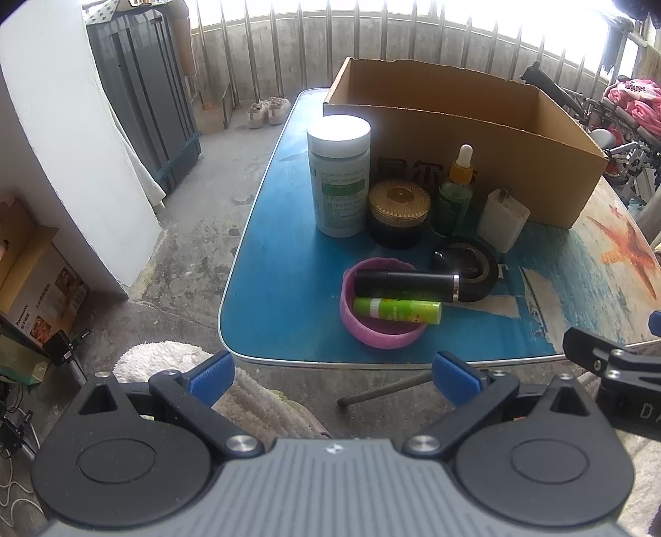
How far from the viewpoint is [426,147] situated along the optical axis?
0.262 meters

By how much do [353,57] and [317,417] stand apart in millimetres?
1724

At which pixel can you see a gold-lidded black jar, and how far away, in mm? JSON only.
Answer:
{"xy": [398, 212], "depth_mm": 255}

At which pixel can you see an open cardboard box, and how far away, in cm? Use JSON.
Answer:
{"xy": [488, 161], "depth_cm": 25.8}

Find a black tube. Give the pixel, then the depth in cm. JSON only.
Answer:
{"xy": [407, 284], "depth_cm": 21.3}

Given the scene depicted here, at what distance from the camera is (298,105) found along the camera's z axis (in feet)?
1.647

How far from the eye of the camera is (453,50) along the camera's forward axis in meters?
1.224

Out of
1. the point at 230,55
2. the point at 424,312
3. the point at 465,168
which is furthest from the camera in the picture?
the point at 230,55

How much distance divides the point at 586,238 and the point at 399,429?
20.39 inches

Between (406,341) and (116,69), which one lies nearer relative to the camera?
(406,341)

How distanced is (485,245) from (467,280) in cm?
6.8

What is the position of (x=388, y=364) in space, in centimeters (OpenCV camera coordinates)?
(4.1, 6.2, 21.9)

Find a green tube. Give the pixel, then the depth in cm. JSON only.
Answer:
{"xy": [396, 310], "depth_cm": 21.2}

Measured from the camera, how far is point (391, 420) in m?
0.612

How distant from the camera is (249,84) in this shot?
5.189 ft

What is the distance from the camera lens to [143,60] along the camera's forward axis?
0.725m

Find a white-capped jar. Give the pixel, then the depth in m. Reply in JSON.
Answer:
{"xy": [339, 174], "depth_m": 0.235}

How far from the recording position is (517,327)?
0.229 m

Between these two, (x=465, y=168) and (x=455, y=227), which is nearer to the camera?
(x=465, y=168)

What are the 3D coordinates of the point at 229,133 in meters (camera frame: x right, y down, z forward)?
(-0.542, -0.772, 1.430)

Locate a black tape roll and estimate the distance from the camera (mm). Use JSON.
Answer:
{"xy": [474, 269], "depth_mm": 251}

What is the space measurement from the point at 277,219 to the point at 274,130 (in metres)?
1.321

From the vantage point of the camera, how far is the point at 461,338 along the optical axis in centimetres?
22.8
